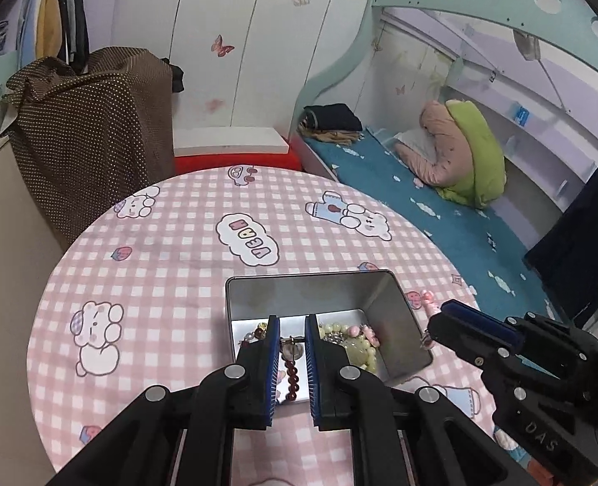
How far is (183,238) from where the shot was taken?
28.9cm

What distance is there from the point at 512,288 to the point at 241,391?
1.259 meters

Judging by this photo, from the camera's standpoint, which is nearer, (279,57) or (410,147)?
(279,57)

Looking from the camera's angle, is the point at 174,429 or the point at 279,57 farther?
the point at 279,57

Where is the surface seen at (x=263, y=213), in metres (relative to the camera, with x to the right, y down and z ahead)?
(-0.049, -0.041, 0.353)

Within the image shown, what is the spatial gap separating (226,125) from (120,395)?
1.542 m

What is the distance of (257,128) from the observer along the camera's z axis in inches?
57.29

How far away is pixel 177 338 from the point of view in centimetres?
20.2

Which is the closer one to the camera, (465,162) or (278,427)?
(278,427)

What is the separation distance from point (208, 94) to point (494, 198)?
5.771 ft

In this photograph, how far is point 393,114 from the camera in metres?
1.677

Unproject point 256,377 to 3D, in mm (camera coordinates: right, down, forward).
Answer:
(-14, 45, 78)

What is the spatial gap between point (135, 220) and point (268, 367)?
0.302 meters

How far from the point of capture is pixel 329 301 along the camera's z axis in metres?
0.238

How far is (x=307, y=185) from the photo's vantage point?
433 mm

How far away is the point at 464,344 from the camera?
106mm

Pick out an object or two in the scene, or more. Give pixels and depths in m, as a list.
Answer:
- table [168,270]: 0.251 m
- open metal tin [393,308]: 0.216 m
- blue sheet [439,212]: 1.136 m

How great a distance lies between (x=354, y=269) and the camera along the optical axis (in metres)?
0.314
